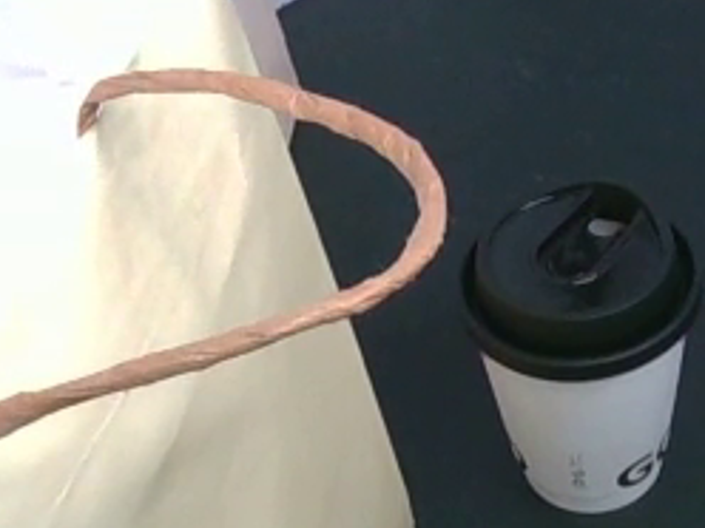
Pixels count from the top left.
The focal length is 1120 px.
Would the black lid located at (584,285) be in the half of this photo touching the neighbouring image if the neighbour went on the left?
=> No.
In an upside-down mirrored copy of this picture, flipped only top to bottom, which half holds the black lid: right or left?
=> Right.
